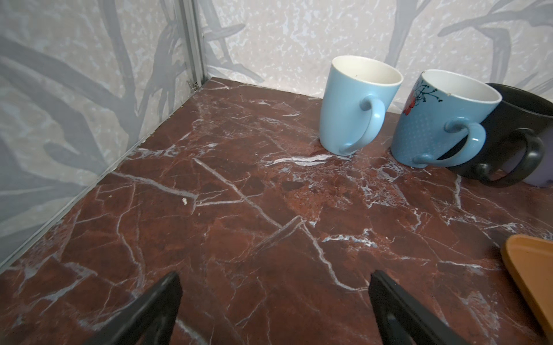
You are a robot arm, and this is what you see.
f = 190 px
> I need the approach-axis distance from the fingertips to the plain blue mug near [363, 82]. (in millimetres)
156 millimetres
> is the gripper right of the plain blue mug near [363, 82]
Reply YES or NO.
NO
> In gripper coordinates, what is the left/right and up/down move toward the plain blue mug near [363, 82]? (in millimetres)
94 millimetres right, 75 millimetres up
